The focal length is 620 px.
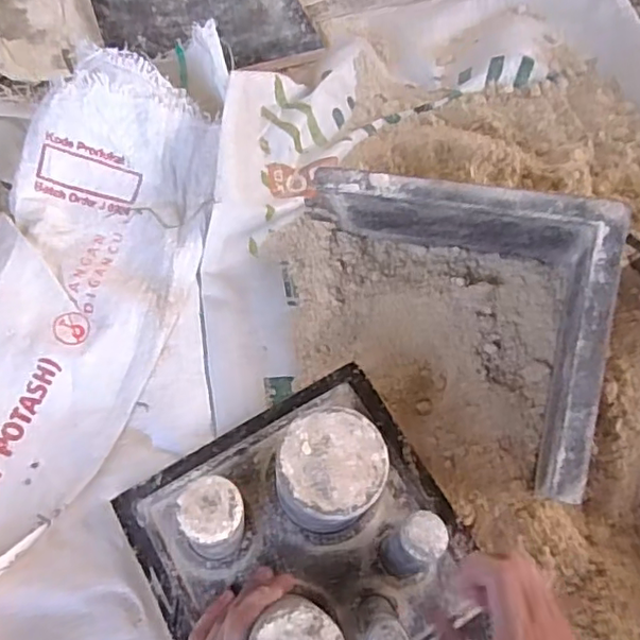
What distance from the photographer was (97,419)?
529 millimetres

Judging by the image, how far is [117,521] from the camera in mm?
501

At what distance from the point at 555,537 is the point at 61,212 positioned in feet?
1.715

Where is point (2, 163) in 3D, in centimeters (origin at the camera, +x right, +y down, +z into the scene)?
(-34.0, -16.7, 64.2)

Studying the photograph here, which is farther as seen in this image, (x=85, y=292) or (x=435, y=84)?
(x=435, y=84)

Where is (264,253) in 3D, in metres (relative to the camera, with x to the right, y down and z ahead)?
(-0.055, -0.066, 0.611)

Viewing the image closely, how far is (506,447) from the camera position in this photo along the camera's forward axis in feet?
1.735

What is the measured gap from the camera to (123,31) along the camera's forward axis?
719 millimetres

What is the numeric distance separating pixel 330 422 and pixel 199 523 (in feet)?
0.357

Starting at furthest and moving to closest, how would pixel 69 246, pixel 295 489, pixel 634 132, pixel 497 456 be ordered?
pixel 634 132
pixel 69 246
pixel 497 456
pixel 295 489

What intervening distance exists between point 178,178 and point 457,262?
28.1 centimetres

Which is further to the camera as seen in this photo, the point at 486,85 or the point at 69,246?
the point at 486,85

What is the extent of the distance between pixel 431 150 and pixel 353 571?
39.8 cm

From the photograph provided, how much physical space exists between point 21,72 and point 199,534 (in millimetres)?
583

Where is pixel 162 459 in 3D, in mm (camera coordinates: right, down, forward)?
(-136, 120, 531)

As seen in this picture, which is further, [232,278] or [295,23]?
[295,23]

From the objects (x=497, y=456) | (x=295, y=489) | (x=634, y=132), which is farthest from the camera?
(x=634, y=132)

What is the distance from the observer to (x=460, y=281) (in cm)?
54.6

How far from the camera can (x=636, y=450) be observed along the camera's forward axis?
0.518 meters

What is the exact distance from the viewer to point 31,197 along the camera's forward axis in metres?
0.586

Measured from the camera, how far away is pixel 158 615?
46.9 centimetres

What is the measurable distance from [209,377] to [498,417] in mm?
252

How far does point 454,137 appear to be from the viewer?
617 millimetres
